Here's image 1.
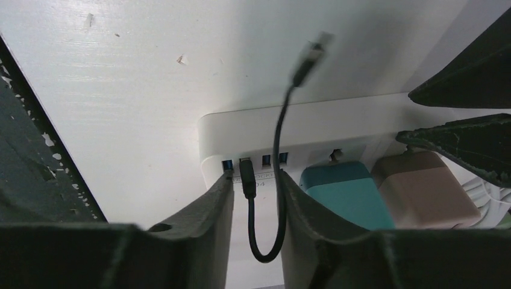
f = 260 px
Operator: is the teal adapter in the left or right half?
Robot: right
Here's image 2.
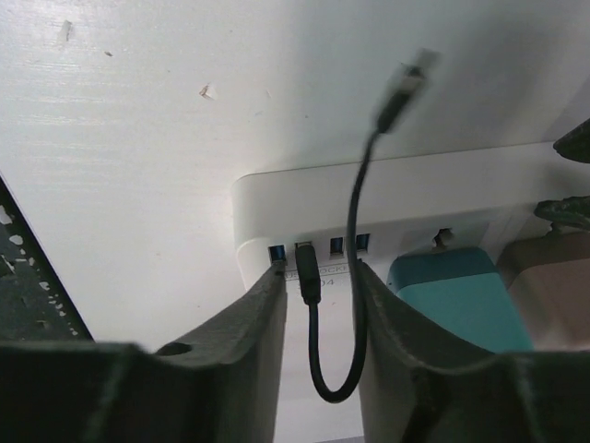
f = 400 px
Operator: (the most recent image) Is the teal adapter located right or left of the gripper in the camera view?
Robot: right
